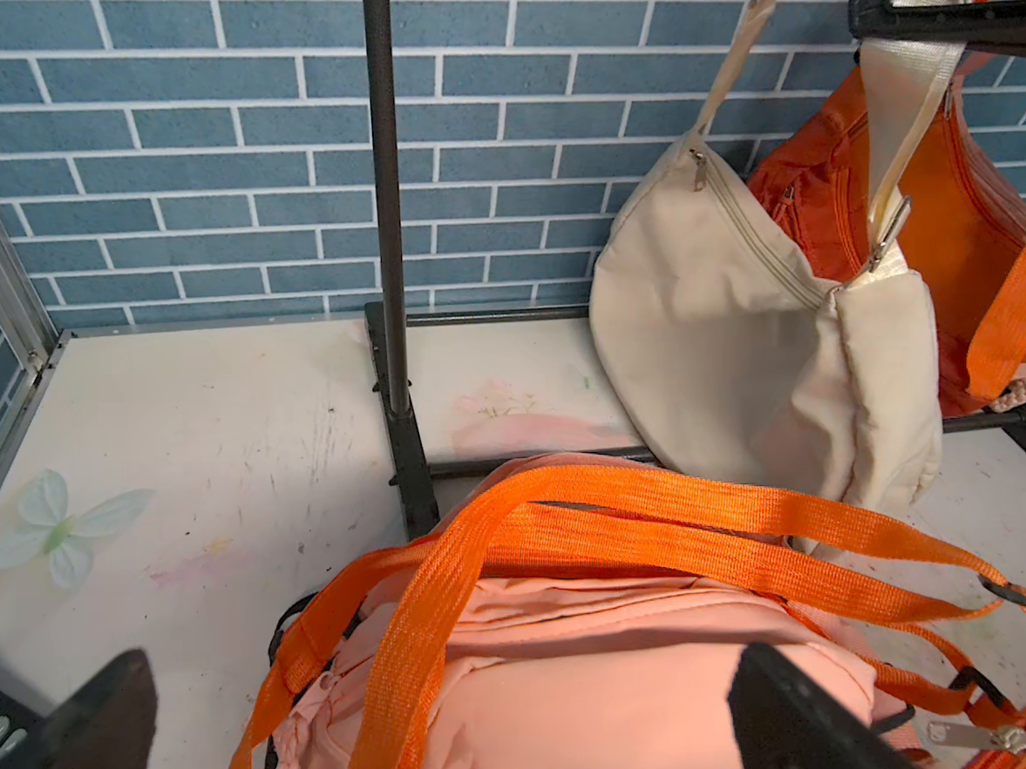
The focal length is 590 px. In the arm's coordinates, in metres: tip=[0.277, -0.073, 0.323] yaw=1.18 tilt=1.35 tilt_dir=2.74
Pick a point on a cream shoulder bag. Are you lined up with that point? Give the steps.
Cream shoulder bag: pixel (740, 340)
Going straight down, the gripper lands: below the picture
Gap right in the picture ~ 0.244 m
Gap up in the picture ~ 0.302 m
Picture right, in the arm's axes = (cos(yaw), sin(yaw)) = (cos(1.18), sin(1.18)) = (0.381, 0.925)
Picture up, in the arm's axes = (-sin(yaw), cos(yaw)) = (-0.925, 0.381)
Move = gap right * picture right + gap up * picture up = 0.244 * (0.381, 0.925) + 0.302 * (-0.925, 0.381) = (-0.186, 0.341) m
Target = tip + move = (0.277, -0.073) + (-0.186, 0.341) = (0.091, 0.268) m
Length of the move = sqrt((-0.186)**2 + 0.341**2) = 0.388 m
Lined up (within 0.02 m)? 0.388 >= 0.02, so no
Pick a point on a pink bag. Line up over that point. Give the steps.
Pink bag: pixel (576, 695)
Going straight down, the gripper lands: below the picture
Gap right in the picture ~ 0.068 m
Gap up in the picture ~ 0.056 m
Picture right, in the arm's axes = (cos(yaw), sin(yaw)) = (cos(1.18), sin(1.18)) = (0.381, 0.925)
Picture up, in the arm's axes = (-sin(yaw), cos(yaw)) = (-0.925, 0.381)
Move = gap right * picture right + gap up * picture up = 0.068 * (0.381, 0.925) + 0.056 * (-0.925, 0.381) = (-0.026, 0.084) m
Target = tip + move = (0.277, -0.073) + (-0.026, 0.084) = (0.251, 0.011) m
Length of the move = sqrt((-0.026)**2 + 0.084**2) = 0.088 m
Already lined up (within 0.02 m)? 0.088 >= 0.02, so no
